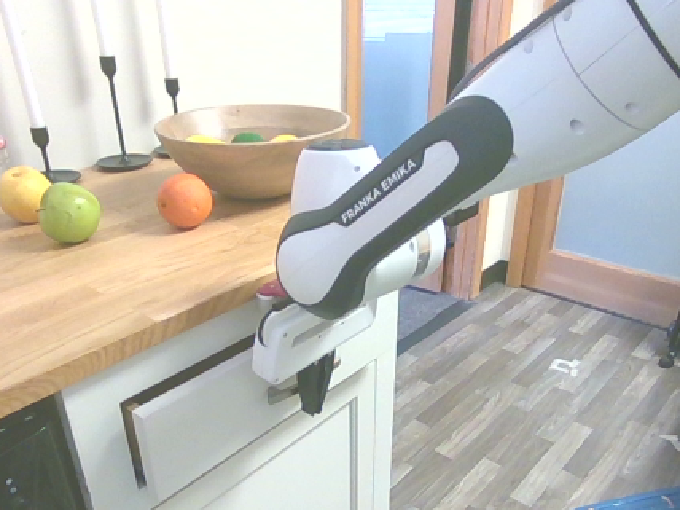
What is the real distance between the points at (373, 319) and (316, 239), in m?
0.298
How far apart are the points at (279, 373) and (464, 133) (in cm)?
35.5
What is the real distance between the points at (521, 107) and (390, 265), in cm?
18.4
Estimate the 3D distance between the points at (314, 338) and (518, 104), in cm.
37.2
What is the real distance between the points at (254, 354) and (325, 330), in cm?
9.4
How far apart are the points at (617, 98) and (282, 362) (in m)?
0.416
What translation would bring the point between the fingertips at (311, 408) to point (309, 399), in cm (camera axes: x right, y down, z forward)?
-0.1, -1.6, -2.5
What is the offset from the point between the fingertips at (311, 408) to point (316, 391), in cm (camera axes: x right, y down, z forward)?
0.7, -2.6, -3.3
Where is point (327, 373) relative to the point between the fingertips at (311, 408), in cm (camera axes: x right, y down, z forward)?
2.1, -4.8, -2.8
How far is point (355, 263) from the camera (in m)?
0.514
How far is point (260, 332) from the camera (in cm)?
66.5
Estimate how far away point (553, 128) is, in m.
0.421
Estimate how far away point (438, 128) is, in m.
0.443
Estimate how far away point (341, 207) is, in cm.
51.1
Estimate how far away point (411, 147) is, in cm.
46.0
